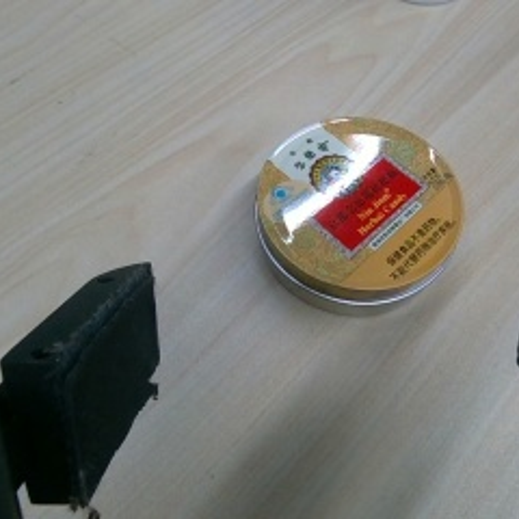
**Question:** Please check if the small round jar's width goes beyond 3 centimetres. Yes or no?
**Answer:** Yes.

